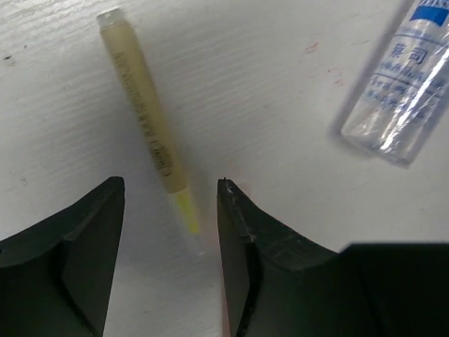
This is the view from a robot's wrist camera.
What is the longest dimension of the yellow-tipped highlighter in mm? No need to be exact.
111 millimetres
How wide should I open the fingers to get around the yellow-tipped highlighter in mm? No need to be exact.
11 millimetres
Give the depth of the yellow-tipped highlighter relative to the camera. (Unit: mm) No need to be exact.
150 millimetres
